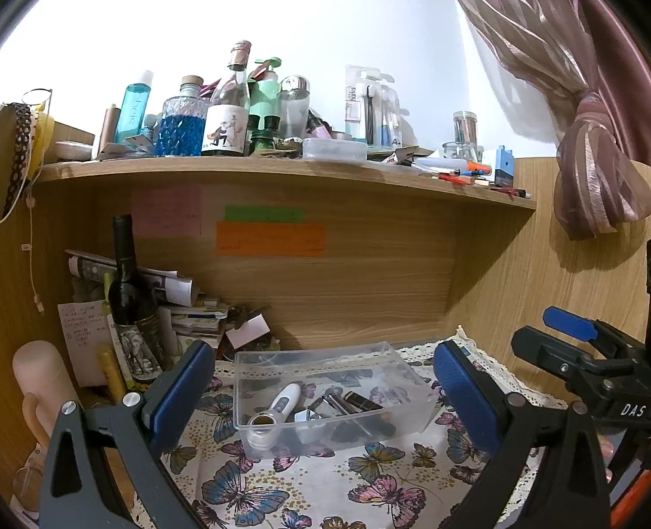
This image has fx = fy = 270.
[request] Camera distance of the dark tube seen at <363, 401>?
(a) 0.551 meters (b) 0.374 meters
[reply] b
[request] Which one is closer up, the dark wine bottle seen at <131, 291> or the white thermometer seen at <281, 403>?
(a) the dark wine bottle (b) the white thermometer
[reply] a
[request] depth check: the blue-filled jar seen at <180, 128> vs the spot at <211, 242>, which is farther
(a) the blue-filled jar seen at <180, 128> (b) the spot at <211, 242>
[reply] b
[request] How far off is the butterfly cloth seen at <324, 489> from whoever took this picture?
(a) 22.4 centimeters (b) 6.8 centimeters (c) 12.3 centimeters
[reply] a
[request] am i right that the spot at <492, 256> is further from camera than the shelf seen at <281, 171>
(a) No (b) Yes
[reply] b
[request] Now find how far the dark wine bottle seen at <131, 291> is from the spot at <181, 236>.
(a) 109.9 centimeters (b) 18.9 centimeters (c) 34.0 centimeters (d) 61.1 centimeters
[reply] b
